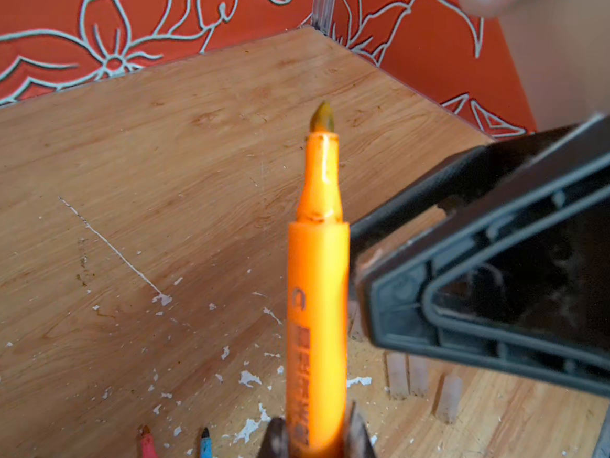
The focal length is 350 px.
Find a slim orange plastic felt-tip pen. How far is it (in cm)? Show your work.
Location: (319, 231)
Edge pixels: (287, 331), (345, 332)
Size in the image = sqrt((345 - 287)^2 + (332 - 331)^2) = 58 px
Real size: about 1.3 cm
Depth = focal length * real size / size in the image = 350 * 1.3 / 58 = 7.8 cm
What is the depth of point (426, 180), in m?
0.13
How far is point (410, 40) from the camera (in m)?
0.70
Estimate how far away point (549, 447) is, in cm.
29.8
